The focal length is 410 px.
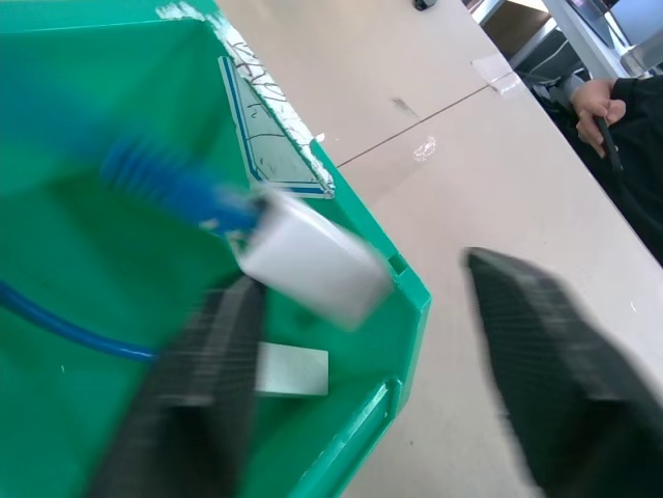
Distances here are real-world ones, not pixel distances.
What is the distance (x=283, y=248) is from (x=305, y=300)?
15mm

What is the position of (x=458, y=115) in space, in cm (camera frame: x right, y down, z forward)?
(12.8, -13.6, 41.1)

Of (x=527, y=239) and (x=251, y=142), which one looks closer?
(x=251, y=142)

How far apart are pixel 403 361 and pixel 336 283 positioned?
0.081 metres

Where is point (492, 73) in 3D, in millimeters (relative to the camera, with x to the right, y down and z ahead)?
(204, -224, 514)

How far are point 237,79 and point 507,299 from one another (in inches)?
5.14

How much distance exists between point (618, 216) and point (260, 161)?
526 mm

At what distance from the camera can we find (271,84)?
0.534 ft

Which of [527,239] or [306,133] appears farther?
[527,239]

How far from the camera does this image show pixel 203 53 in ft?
0.517

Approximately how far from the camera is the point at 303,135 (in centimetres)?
16.2

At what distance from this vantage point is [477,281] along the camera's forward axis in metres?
0.095

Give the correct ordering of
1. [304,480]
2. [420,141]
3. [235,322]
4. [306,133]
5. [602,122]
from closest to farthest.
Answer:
[235,322] → [304,480] → [306,133] → [420,141] → [602,122]

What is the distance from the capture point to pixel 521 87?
0.541 metres

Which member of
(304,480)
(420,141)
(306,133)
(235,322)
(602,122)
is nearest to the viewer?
(235,322)

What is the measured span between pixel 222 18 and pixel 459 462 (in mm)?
245

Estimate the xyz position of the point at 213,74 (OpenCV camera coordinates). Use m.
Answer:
(-0.046, -0.070, 0.162)

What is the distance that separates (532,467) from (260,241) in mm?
67

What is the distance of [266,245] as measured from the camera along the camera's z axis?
87 millimetres

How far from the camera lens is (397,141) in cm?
33.3

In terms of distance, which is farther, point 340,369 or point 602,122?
point 602,122

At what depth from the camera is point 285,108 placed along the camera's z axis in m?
0.162

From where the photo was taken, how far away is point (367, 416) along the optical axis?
0.492 feet
